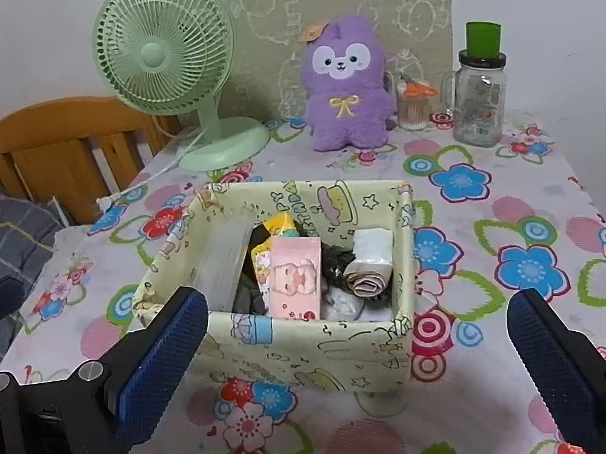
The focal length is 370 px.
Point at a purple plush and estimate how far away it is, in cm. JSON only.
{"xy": [344, 65], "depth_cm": 54.6}
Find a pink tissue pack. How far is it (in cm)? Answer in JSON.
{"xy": [293, 264], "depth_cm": 26.9}
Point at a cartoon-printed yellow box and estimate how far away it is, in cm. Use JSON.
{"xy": [330, 355], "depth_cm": 21.8}
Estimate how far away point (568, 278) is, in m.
0.324
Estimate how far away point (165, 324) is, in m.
0.085
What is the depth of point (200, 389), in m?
0.262
